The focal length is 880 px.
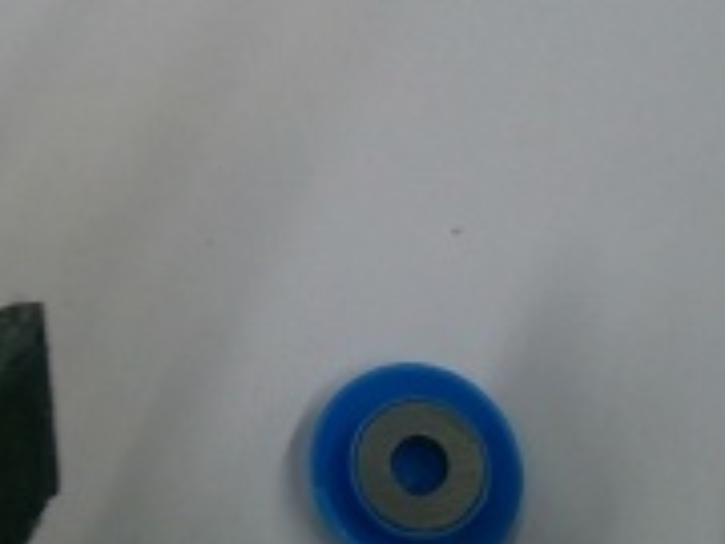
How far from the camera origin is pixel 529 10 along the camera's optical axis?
0.167 metres

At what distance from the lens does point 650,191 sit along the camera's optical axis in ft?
0.503

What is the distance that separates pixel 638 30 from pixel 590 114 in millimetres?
24

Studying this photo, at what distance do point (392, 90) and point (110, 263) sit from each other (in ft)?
0.189

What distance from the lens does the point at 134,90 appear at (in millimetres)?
147

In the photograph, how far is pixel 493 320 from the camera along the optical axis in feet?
0.454

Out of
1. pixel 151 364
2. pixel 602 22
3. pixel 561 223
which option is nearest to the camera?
pixel 151 364

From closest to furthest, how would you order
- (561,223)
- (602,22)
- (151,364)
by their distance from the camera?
(151,364), (561,223), (602,22)

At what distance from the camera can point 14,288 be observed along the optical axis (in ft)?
0.423

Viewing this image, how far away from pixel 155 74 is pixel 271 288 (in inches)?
1.73

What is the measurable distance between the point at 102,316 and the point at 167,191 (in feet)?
0.076

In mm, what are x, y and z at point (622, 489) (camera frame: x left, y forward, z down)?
(-38, 130, 32)

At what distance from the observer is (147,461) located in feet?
0.398

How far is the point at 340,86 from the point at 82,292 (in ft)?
0.186

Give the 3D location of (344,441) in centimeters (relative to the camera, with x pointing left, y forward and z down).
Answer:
(0.3, 12.0, 2.3)

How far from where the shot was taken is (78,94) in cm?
14.5

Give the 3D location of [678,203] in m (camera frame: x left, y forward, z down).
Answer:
(-0.054, 0.153, -0.012)

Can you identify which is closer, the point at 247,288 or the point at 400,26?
the point at 247,288

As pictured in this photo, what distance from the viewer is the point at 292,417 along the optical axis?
127mm

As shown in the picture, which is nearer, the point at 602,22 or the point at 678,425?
the point at 678,425

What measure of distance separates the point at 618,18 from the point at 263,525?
0.115 metres

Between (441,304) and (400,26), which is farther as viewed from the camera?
(400,26)

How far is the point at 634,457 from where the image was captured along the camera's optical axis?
0.132m
